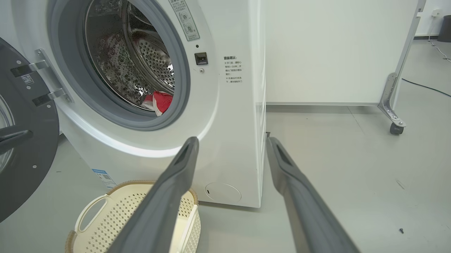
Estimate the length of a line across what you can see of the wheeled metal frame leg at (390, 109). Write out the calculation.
Actual span ≈ 22.7 cm
Endpoints: (386, 82), (394, 134)
Span in the image = √((394 - 386)² + (134 - 82)²) = 53 px
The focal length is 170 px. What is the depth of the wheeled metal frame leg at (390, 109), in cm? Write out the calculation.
Depth = focal length × actual span / span in the image = 170 × 22.7 / 53 = 72.8 cm
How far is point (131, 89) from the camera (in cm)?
57.6
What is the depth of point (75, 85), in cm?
39.1
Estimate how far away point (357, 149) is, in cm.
67.8
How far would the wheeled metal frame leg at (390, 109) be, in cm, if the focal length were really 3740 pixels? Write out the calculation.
Depth = focal length × actual span / span in the image = 3740 × 22.7 / 53 = 1601.8 cm
